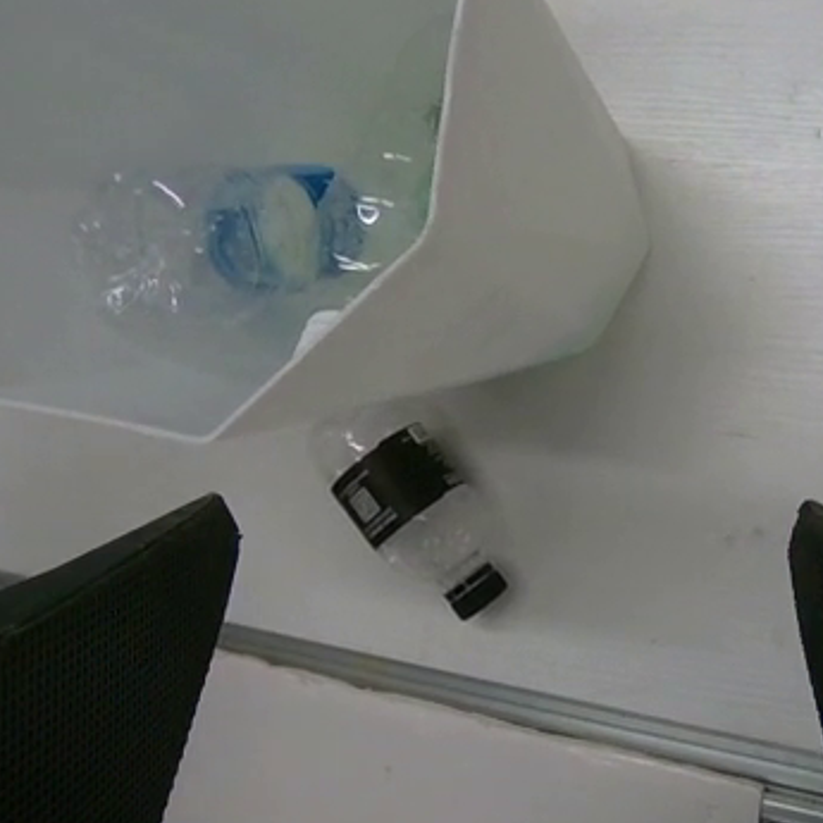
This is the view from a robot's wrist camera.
How far away is the black label at <406, 511> from the hand's fingertips? 35.3 cm
distance from camera to the bin at <526, 206>? 29.9 cm
How far is the metal rail at <568, 709> beyond where the jaws currently end, along the gripper axis? 11.7 cm
